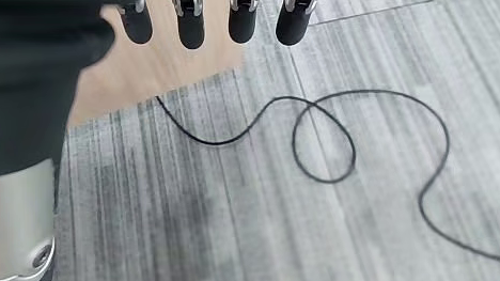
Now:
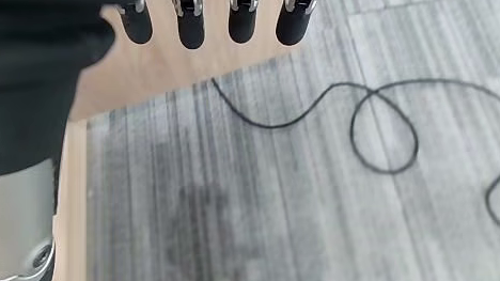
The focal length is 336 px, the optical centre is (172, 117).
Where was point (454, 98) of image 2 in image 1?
[386, 107]
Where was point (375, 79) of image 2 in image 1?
[313, 92]
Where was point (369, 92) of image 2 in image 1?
[308, 104]
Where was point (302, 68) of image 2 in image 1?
[245, 83]
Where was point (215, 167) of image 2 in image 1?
[163, 187]
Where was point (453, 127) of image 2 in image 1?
[386, 135]
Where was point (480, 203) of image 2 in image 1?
[414, 207]
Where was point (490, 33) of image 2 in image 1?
[415, 44]
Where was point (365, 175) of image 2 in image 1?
[309, 186]
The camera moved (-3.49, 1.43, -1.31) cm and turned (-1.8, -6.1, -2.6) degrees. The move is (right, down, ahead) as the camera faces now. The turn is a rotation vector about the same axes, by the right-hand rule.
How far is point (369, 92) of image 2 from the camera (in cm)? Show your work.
In image 1: (308, 104)
Lens distortion: small
With the camera's turn undone = (308, 104) rotated by (1.8, 6.1, 2.6) degrees = (353, 100)
Parallax in x = 353 - 369 = -16 px
Pixels from centre = 353 - 172 = 181 px
Depth = (focal length * move right - pixels from centre * move ahead) / parallax = (336 * (-3.49) - 181 * (-1.31)) / (-16) = (-1172.64 - (-237.11)) / (-16) = -935.53 / (-16) = 58.5 cm
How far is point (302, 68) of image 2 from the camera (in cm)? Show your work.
In image 1: (245, 83)
Lens distortion: small
With the camera's turn undone = (245, 83) rotated by (1.8, 6.1, 2.6) degrees = (286, 75)
Parallax in x = 286 - 302 = -16 px
Pixels from centre = 286 - 172 = 114 px
Depth = (focal length * move right - pixels from centre * move ahead) / parallax = (336 * (-3.49) - 114 * (-1.31)) / (-16) = (-1172.64 - (-149.34)) / (-16) = -1023.3 / (-16) = 64.0 cm
